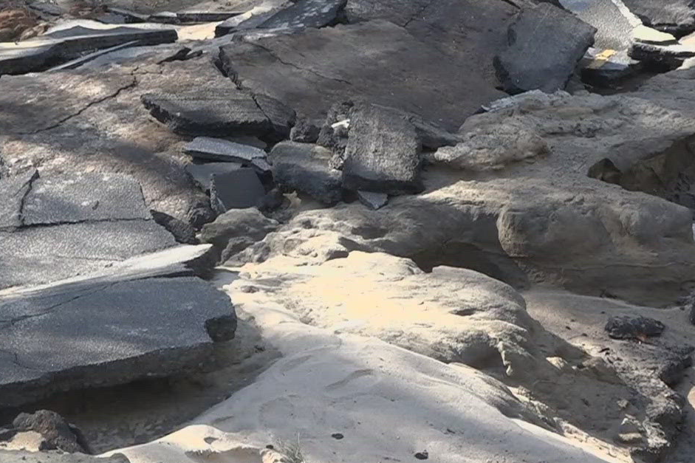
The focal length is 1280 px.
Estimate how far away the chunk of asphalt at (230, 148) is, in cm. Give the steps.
Opposite edges: (182, 146), (266, 156)
True size ≈ 36.8 cm
Size in pixels = √((266 - 182)² + (156 - 146)²) = 85 px
Depth = focal length × true size / size in pixels = 1280 × 36.8 / 85 = 554.2 cm
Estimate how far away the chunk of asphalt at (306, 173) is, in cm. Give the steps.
Opposite edges: (267, 158), (344, 186)
True size ≈ 34.2 cm
Size in pixels = √((344 - 267)² + (186 - 158)²) = 82 px
Depth = focal length × true size / size in pixels = 1280 × 34.2 / 82 = 533.9 cm
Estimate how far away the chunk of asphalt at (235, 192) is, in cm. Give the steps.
Opposite edges: (208, 189), (268, 189)
True size ≈ 24.7 cm
Size in pixels = 268 - 208 = 60 px
Depth = focal length × true size / size in pixels = 1280 × 24.7 / 60 = 526.9 cm
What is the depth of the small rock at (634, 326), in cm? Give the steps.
Opposite edges: (604, 326), (665, 330)
True size ≈ 22.3 cm
Size in pixels = √((665 - 604)² + (330 - 326)²) = 61 px
Depth = focal length × true size / size in pixels = 1280 × 22.3 / 61 = 467.9 cm
